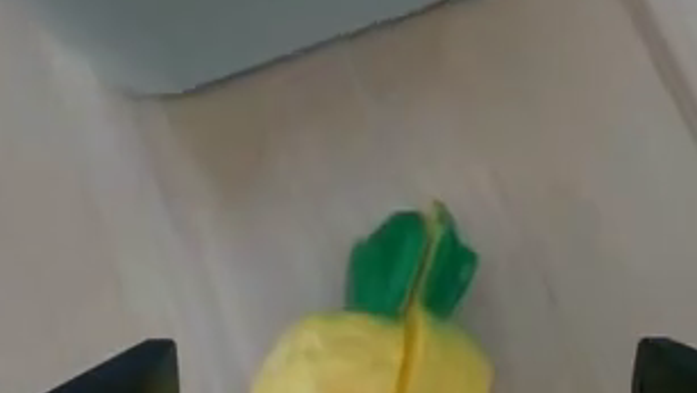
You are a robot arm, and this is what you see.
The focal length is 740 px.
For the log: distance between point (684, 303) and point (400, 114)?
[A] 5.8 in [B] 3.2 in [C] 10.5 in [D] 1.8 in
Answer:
[B]
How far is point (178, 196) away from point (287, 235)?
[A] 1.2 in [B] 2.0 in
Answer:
[A]
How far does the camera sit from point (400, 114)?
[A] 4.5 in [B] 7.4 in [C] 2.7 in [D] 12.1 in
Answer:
[B]
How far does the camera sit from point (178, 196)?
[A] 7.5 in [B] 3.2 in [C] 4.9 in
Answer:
[A]
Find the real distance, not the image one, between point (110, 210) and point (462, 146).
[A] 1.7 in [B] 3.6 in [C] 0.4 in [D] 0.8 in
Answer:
[B]
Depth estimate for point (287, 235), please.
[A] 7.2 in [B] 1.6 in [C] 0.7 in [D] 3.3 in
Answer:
[A]
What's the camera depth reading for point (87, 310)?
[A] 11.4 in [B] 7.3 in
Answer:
[B]
